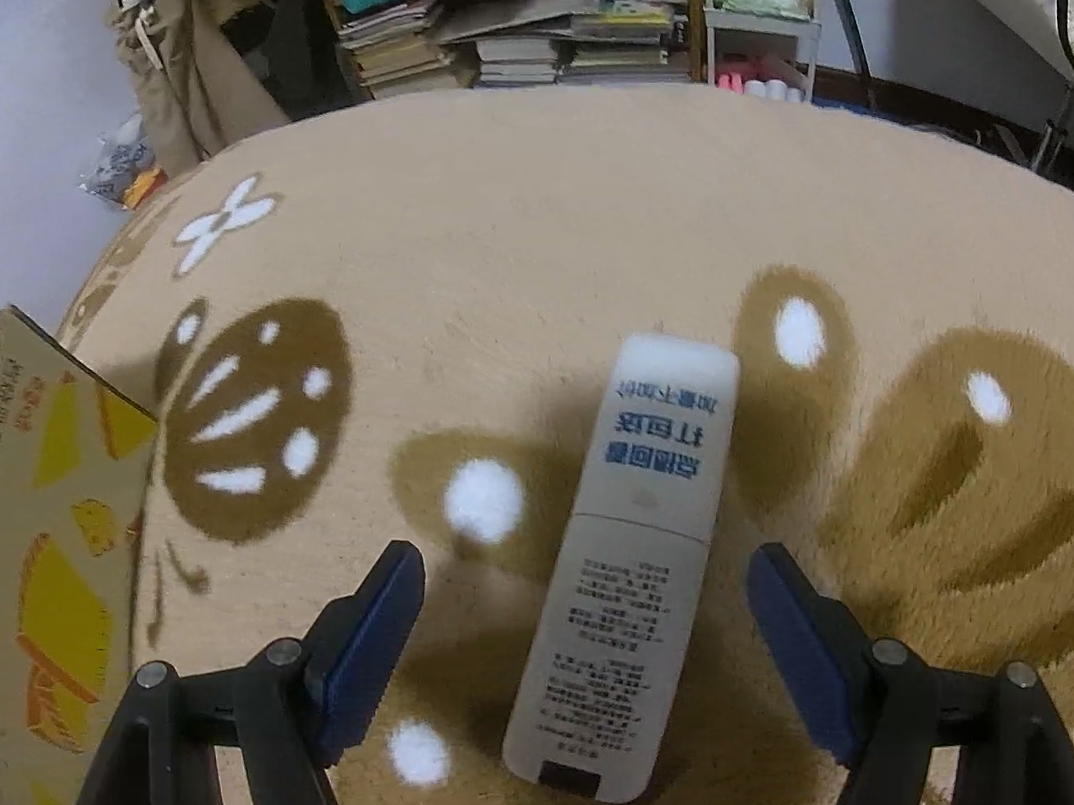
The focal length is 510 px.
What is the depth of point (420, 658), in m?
0.14
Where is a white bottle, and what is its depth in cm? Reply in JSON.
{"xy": [598, 686], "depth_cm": 11.7}
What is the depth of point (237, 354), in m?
0.20
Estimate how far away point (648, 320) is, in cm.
18.0
